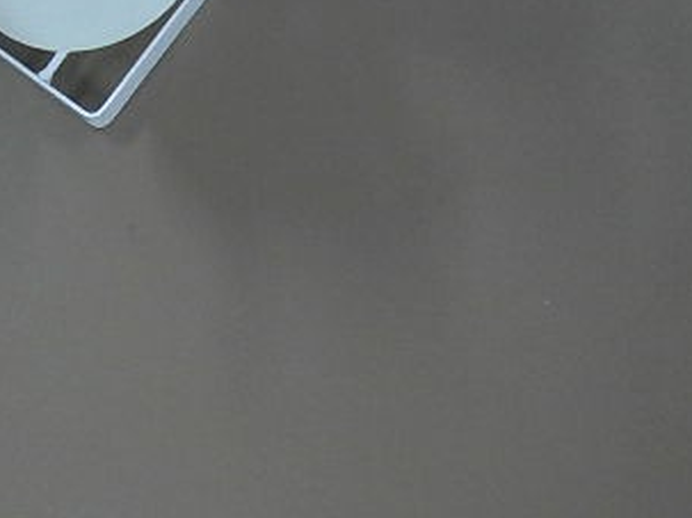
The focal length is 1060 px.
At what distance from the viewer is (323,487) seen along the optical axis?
14.84 inches

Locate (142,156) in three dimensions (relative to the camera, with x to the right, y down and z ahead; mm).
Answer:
(-76, -38, 394)

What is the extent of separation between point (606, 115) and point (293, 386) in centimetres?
15.2

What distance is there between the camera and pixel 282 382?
38.2 centimetres

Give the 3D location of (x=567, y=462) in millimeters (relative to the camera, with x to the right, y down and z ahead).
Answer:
(79, 72, 380)

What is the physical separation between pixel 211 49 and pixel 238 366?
4.71 inches

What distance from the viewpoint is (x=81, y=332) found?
384 millimetres

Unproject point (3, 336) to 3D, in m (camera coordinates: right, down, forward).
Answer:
(-0.126, 0.028, 0.383)

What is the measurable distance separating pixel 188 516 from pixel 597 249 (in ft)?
0.578

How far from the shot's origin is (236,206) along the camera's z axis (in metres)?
0.392

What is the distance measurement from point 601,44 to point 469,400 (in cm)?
14.1

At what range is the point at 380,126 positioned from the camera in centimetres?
39.7

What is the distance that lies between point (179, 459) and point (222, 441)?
1.7 centimetres

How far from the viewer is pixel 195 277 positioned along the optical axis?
1.271 ft

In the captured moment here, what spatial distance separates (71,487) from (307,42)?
0.186m

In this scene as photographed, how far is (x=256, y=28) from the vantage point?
40.2cm

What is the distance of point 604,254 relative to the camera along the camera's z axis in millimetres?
391

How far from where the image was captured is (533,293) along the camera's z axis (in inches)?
15.30
